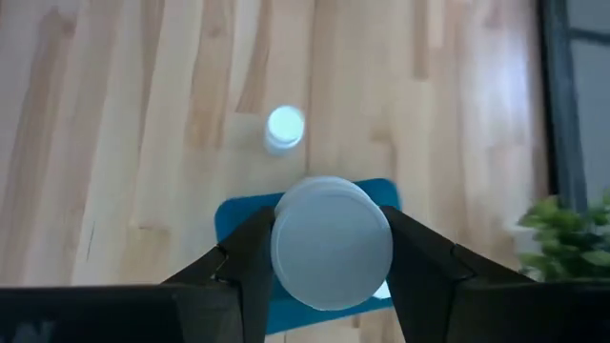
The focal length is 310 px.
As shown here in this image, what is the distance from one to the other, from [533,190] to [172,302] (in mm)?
520

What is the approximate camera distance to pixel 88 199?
12.82 inches

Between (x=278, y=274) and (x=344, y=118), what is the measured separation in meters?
0.325

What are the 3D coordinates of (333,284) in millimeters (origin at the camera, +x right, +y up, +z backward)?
(9, -33, -89)

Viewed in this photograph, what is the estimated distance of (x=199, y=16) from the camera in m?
0.381

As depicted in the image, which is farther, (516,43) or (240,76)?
(516,43)

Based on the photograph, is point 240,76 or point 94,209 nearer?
point 94,209

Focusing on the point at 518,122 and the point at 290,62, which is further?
the point at 518,122

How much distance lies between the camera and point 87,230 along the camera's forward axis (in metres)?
0.321

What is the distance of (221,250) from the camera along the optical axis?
0.072 m

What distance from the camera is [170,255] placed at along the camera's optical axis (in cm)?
33.3

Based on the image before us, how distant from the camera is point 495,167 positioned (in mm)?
425

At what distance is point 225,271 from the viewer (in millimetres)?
63

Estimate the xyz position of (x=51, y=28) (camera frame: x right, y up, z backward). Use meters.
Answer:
(-0.283, 0.160, -0.346)

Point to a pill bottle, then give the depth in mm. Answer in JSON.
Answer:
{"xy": [332, 242], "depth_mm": 89}

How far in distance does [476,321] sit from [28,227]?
40.4cm

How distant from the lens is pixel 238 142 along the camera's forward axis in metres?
0.365
